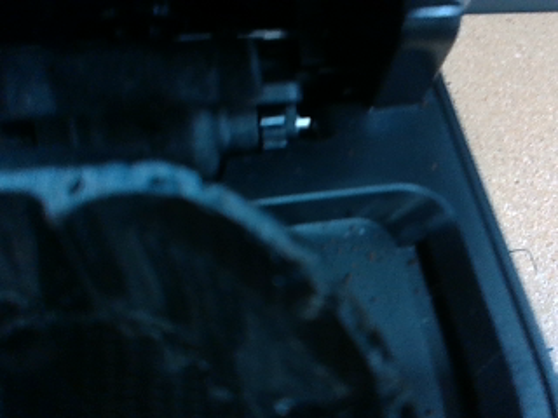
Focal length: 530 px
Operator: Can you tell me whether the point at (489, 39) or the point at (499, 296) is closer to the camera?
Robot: the point at (499, 296)
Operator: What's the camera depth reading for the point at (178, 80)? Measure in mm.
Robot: 67 mm, roughly.
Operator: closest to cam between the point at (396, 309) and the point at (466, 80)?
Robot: the point at (396, 309)
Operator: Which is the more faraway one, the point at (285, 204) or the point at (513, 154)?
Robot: I'd go with the point at (513, 154).
